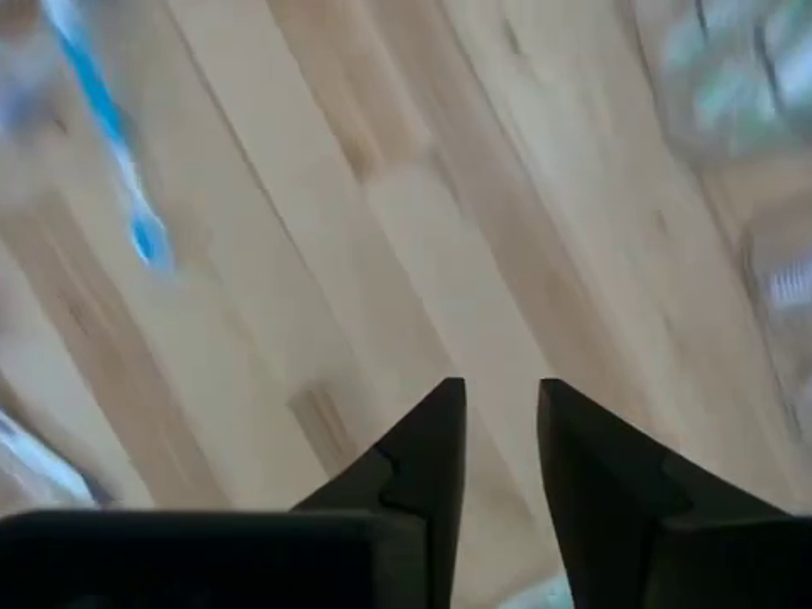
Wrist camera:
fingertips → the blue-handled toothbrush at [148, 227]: 24.6 cm
